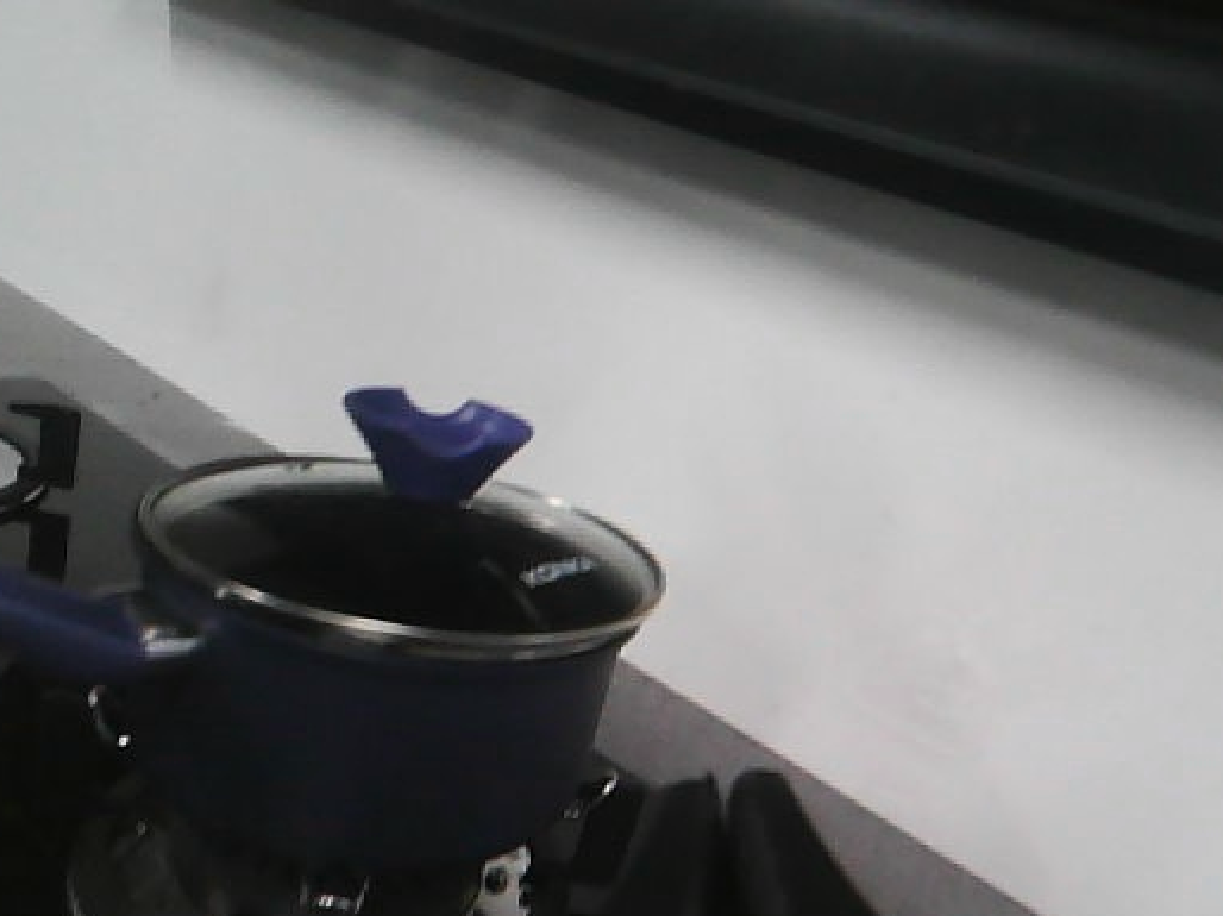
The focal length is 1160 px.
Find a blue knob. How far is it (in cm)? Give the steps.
Pixel: (436, 443)
Edge pixels: (424, 501), (438, 412)
Span in pixels = sqrt((438 - 424)^2 + (501 - 412)^2) = 90 px
Physical span ≈ 3.1 cm
Depth = focal length * physical span / span in pixels = 1160 * 3.1 / 90 = 40.0 cm
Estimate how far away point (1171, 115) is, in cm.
45.9
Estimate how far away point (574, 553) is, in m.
0.41
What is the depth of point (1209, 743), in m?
0.52
